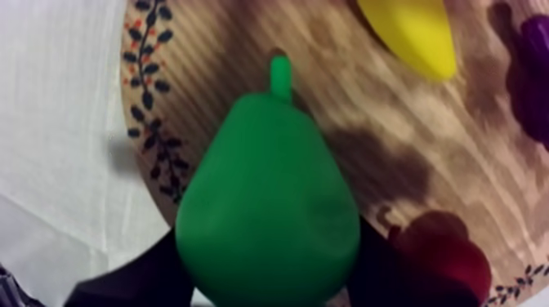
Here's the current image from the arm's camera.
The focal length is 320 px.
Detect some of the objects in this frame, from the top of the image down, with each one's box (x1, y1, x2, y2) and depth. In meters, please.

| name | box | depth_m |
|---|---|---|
| round wooden board | [121, 0, 549, 302] | 0.137 |
| yellow toy banana | [358, 0, 456, 81] | 0.094 |

